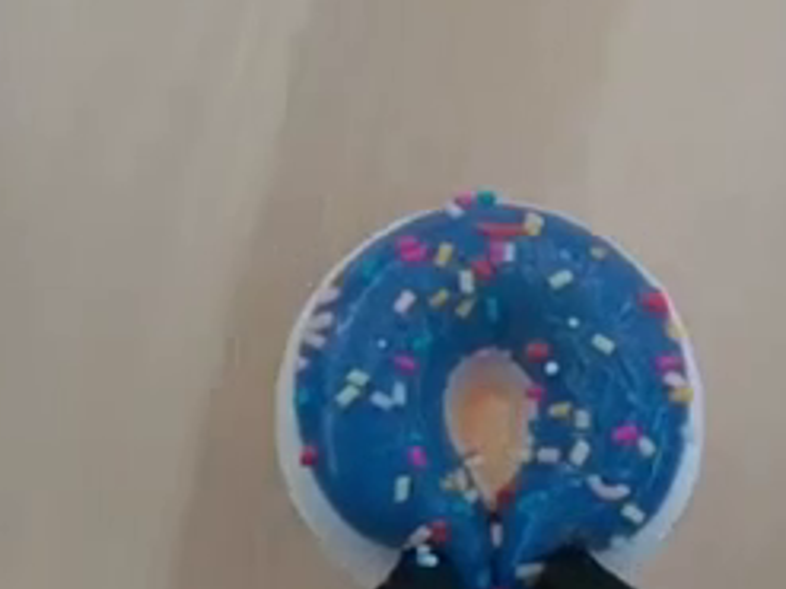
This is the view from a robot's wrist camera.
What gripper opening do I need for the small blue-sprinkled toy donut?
Roughly 43 millimeters

